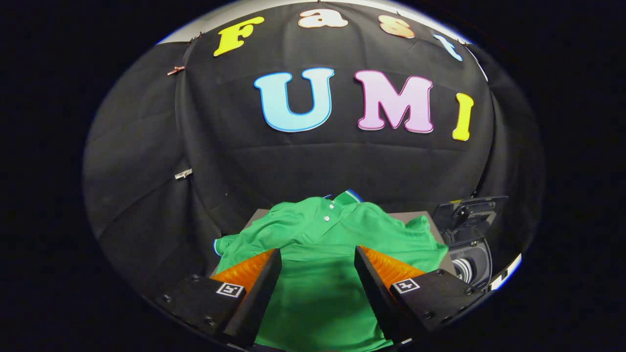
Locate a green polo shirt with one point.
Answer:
(323, 239)

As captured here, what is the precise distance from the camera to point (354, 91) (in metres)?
0.541

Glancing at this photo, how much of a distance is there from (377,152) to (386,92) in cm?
31.9

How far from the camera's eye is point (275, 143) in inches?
26.26

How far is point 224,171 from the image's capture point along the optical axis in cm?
74.5

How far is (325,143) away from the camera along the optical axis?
0.657 metres

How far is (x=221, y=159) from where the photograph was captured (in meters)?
0.712

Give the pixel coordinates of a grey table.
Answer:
[404, 216]

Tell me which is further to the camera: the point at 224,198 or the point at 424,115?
the point at 224,198

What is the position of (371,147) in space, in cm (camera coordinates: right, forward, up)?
(23.9, 65.3, 15.3)

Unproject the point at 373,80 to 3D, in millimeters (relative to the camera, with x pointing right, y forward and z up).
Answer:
(238, 507, 471)

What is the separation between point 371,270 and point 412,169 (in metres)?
0.746

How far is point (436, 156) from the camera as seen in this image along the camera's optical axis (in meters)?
0.636

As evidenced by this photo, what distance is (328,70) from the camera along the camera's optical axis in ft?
1.647

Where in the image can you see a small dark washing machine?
[472,261]

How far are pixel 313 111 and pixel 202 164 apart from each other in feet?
2.147

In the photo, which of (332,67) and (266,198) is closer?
(332,67)

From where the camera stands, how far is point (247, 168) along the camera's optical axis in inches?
28.82

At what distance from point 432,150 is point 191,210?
4.430 feet

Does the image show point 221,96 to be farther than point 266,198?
No
